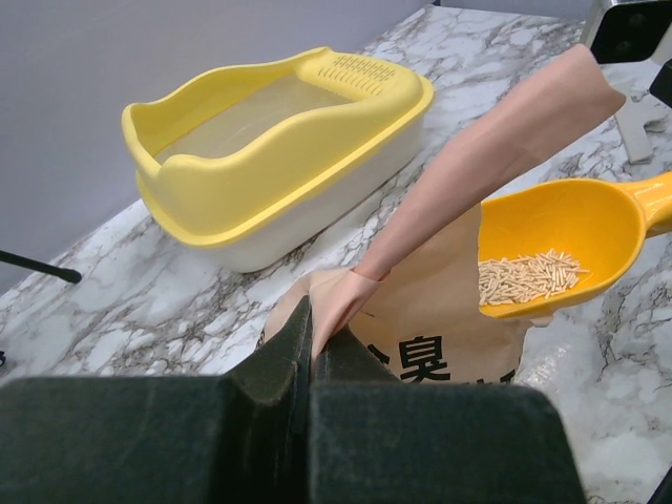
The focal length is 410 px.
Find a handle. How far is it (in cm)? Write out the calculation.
Position in the image: (652, 193)
Edges: (645, 181), (657, 234)
Size in pixels = √((657 - 645)² + (234 - 181)²) = 54 px
Actual size ≈ 2.5 cm
Depth = focal length · actual size / size in pixels = 410 · 2.5 / 54 = 19.0 cm
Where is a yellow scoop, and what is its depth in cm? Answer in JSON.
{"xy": [599, 221], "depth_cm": 19.2}
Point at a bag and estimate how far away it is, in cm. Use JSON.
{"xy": [406, 299], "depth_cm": 13.2}
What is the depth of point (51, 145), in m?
0.574
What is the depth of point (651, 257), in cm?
36.5
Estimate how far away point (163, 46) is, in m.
0.603
